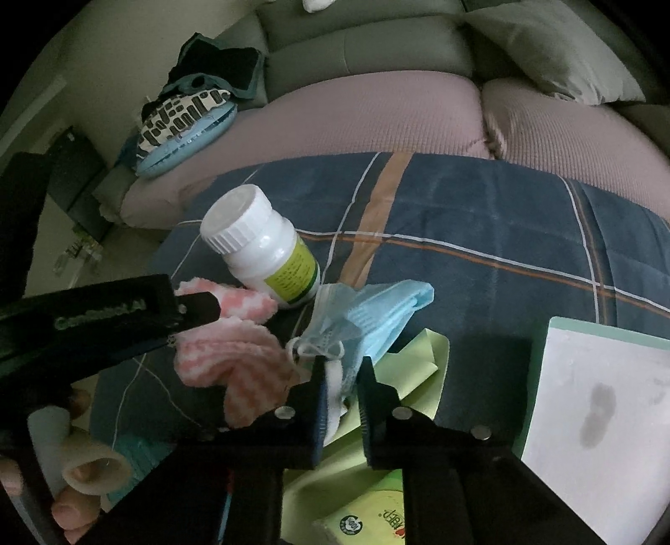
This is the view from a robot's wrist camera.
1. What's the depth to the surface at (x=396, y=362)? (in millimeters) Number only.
132
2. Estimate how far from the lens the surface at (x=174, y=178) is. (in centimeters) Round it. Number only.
64
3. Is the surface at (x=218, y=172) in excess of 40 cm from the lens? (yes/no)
Yes.
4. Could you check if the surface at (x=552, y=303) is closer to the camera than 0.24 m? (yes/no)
Yes.
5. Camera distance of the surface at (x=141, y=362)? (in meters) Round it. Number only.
0.24
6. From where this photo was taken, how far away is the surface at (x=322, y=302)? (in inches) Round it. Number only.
6
